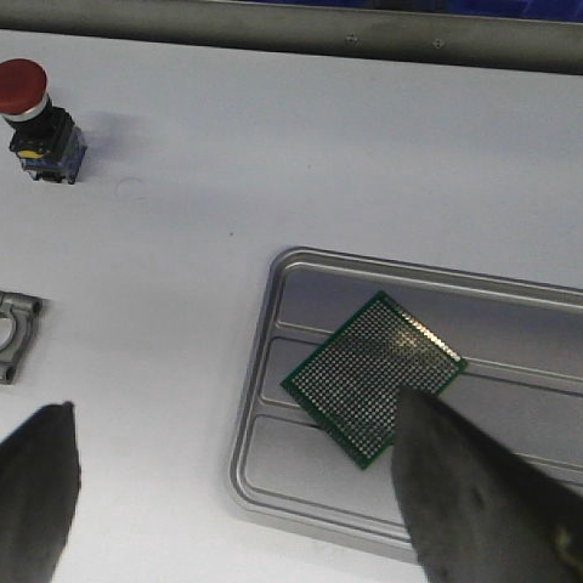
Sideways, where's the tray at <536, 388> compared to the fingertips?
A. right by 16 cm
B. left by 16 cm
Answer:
A
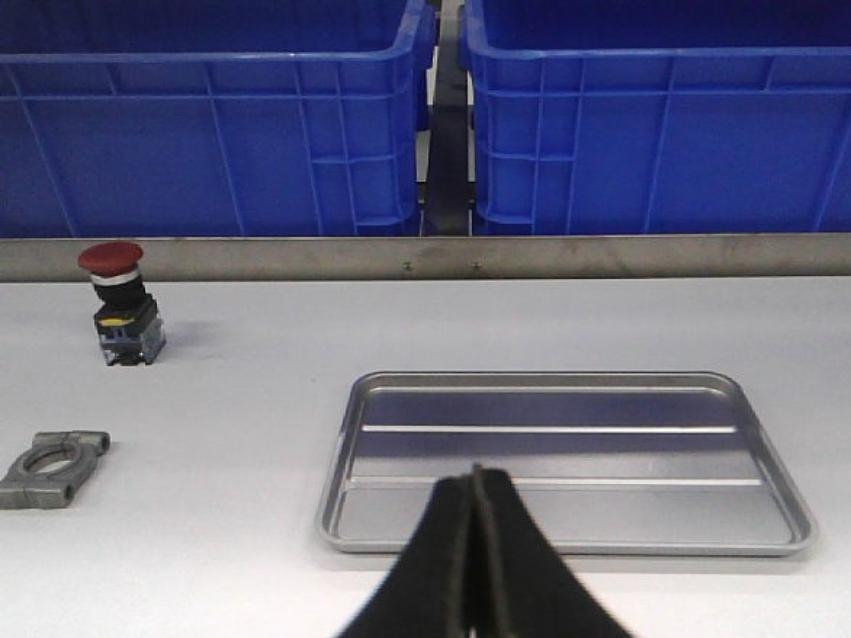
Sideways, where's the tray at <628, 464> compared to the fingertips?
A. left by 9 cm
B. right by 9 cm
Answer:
B
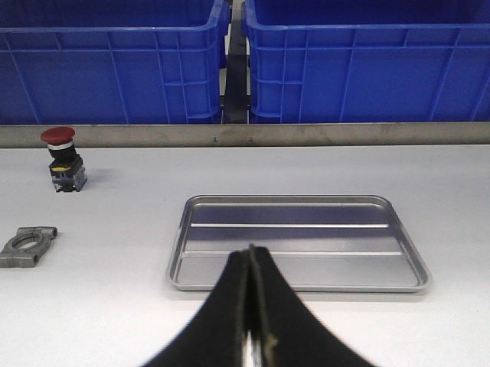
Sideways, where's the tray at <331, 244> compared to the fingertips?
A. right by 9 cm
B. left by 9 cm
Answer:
A
